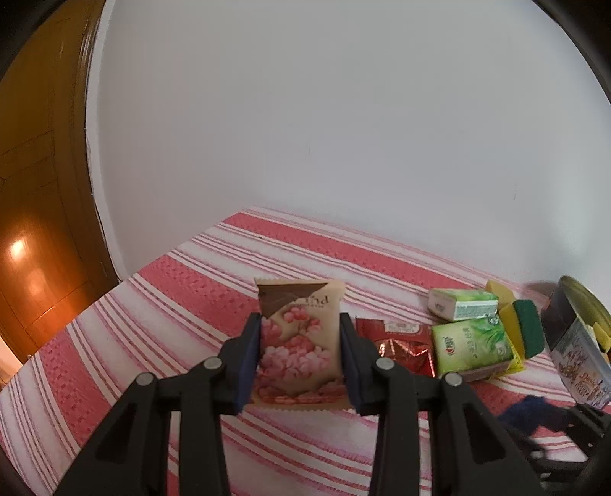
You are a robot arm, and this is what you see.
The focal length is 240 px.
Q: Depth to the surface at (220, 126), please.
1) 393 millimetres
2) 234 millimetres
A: 1
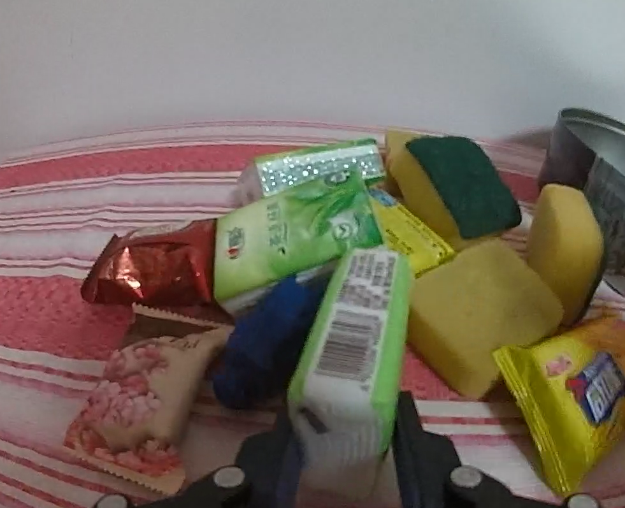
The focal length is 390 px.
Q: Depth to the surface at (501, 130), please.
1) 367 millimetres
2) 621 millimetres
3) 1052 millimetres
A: 1
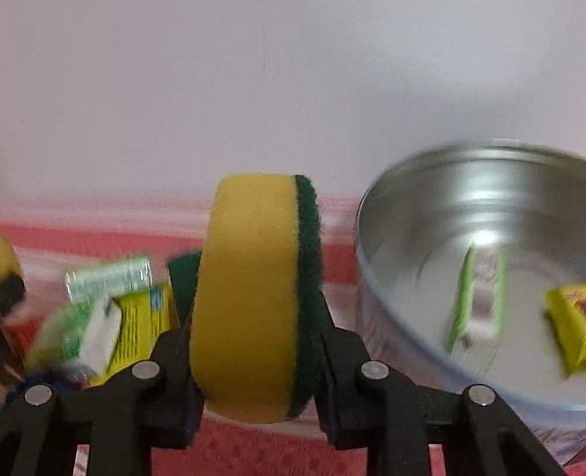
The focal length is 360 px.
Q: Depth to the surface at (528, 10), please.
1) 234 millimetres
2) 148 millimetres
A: 1
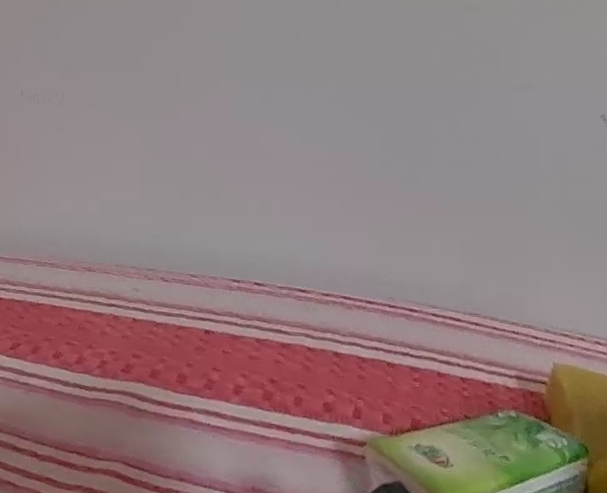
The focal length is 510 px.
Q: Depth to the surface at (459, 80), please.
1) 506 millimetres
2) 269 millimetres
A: 2
